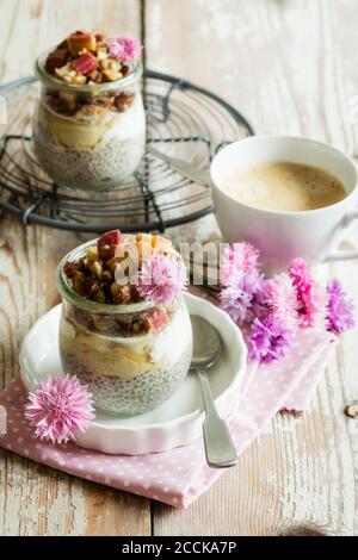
What width must the gripper clear to close on the dessert in jar located at (124, 321)? I need it in cm.
=> The dessert in jar located at (124, 321) is roughly 6.5cm across.
What's the grasp width for the second glass jar located at (88, 130)? I need it in cm.
=> The width across the second glass jar located at (88, 130) works out to 7.8cm.
closest to cam between the dessert in jar located at (124, 321) and the second glass jar located at (88, 130)?
=> Depth-wise, of the dessert in jar located at (124, 321) and the second glass jar located at (88, 130), the nearer is the dessert in jar.
Judging by the image, how wide do you think the white ceramic saucer is? I need it in cm.
=> The true width of the white ceramic saucer is 11.4cm.
Looking at this photo, what's the depth of the white ceramic saucer? I need it in cm.
=> The camera's distance to the white ceramic saucer comes out to 71.1cm.
